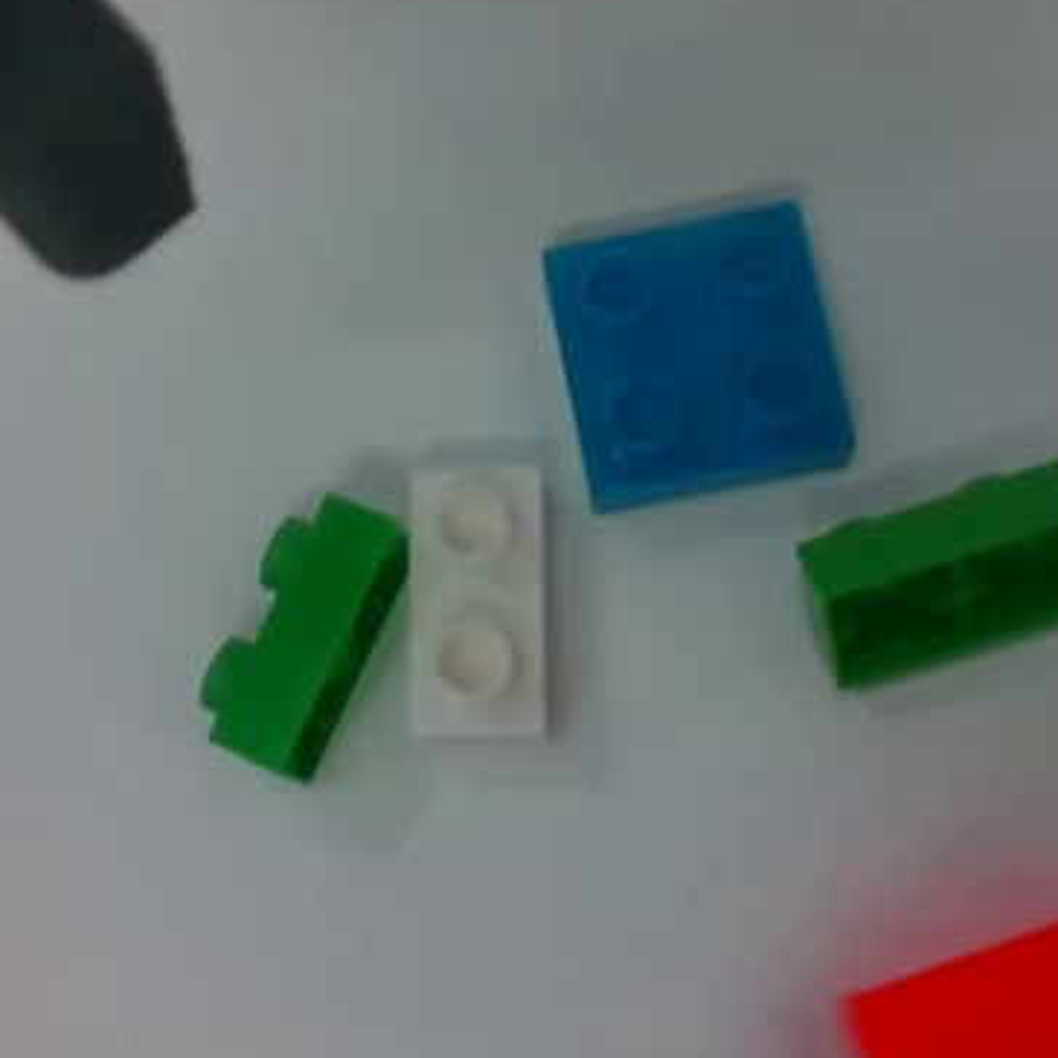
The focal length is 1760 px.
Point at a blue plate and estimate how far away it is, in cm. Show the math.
Pixel: (699, 350)
Opposite edges: (671, 212), (726, 486)
Size in the image = sqrt((726 - 671)^2 + (486 - 212)^2) = 279 px
True size: about 3.4 cm
Depth = focal length * true size / size in the image = 1760 * 3.4 / 279 = 21.4 cm
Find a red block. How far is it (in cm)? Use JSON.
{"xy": [1030, 1027], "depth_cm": 18.1}
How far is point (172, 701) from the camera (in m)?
0.210
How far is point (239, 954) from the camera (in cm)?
20.2
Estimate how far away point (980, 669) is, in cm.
20.3
